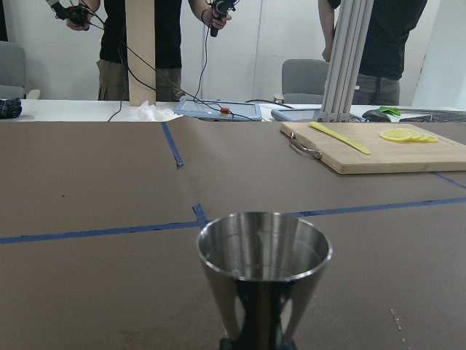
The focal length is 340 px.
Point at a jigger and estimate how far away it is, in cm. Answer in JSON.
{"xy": [264, 260], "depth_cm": 21.1}
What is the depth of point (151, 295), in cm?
25.5
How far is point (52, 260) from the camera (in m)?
0.28
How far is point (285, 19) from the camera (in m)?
2.58
